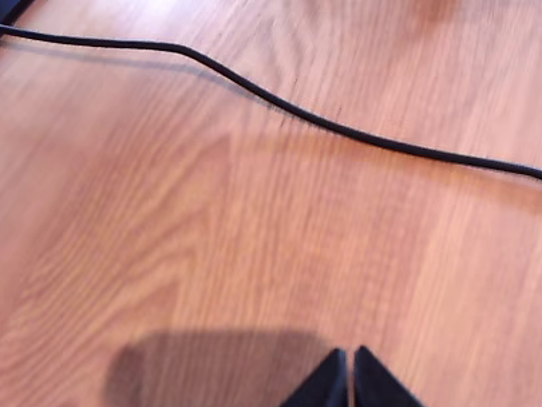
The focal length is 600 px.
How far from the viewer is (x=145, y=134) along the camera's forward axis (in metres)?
0.299

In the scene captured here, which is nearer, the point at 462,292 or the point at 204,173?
the point at 462,292

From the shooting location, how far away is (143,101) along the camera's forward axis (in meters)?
0.309

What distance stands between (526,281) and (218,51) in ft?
0.613

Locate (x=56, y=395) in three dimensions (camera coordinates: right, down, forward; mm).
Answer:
(-83, 76, 244)

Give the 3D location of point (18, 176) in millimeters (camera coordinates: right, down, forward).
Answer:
(-118, -12, 301)

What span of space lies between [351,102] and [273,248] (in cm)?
8.1

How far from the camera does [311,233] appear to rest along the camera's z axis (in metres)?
0.256

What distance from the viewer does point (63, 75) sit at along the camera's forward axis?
326mm

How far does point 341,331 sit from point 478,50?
151mm

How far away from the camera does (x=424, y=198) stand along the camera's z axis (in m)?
0.253

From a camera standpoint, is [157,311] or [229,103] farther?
[229,103]

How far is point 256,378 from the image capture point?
231mm

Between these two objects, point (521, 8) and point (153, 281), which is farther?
point (521, 8)

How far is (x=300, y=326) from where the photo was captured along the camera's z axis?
23.8 centimetres

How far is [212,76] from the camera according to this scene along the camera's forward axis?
308mm

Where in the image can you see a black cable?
[360,137]

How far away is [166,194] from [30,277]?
67 millimetres
